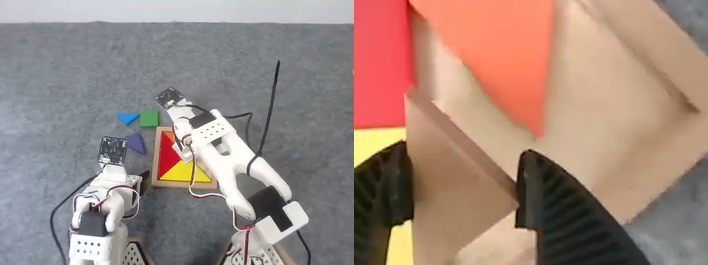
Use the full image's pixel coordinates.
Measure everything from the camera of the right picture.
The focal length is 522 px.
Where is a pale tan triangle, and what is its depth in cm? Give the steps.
Pixel: (440, 209)
Endpoints: (413, 184), (510, 178)
Apparent span = sqrt((510 - 413)**2 + (184 - 178)**2) = 97 px
True span ~ 2.2 cm
Depth = focal length * true span / apparent span = 522 * 2.2 / 97 = 11.8 cm
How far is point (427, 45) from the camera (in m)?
0.141
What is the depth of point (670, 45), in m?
0.137
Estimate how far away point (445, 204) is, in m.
0.119
